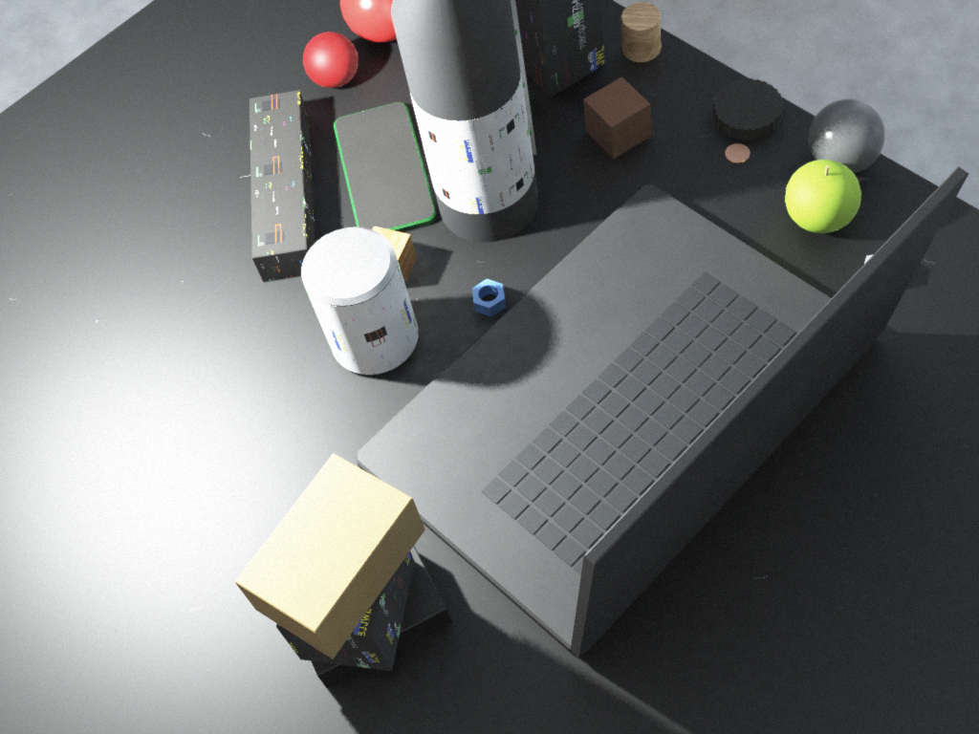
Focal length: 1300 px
I want to know how far the cylinder at column 641, row 32 is from the camera. Answer in inches. A rough figure will do. Number only. -> 46
If you stretched a string from the point at column 511, row 383 straight to the block at column 618, row 118, how long would it be, in inches? A rough figure will do. Number only. -> 10
Calculate the distance from the laptop at column 629, row 403 to the point at column 506, row 529. Answer in inches. A rough figure will do. Number only. -> 6
